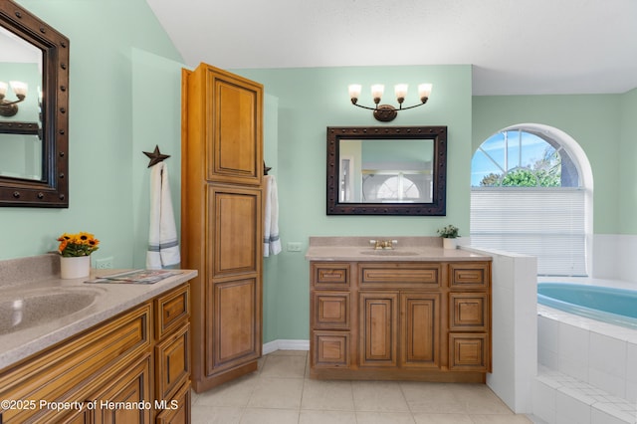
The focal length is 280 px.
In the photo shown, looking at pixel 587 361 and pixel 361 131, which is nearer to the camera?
pixel 587 361

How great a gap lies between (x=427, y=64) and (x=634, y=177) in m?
2.62

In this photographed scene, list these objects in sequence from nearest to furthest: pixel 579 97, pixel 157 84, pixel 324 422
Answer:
pixel 324 422 < pixel 157 84 < pixel 579 97

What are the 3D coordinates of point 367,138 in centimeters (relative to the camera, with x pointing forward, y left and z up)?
(261, -47, 69)

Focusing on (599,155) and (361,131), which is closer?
(361,131)

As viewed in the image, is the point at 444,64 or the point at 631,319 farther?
the point at 444,64

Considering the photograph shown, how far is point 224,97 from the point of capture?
1961 mm

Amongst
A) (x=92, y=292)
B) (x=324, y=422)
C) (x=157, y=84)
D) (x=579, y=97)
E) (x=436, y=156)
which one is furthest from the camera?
(x=579, y=97)

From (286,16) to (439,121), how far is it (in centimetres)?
160

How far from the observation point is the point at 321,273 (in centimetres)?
206

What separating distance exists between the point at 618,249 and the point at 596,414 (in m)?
2.54

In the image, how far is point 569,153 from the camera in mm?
3293

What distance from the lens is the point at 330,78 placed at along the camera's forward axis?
8.64 ft

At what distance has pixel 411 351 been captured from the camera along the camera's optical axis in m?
2.03

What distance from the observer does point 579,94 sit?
122 inches

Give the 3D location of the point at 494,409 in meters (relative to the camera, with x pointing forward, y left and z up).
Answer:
(1.81, -1.15, -1.29)

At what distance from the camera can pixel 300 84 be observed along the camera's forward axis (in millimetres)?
2648

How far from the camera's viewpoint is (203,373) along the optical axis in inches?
74.4

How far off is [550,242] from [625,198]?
0.85 m

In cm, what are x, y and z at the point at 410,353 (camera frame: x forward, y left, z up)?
(203, -68, -104)

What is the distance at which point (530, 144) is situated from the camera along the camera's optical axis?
3.33 meters

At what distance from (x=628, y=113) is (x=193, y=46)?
14.9 ft

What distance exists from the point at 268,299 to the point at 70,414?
74.2 inches
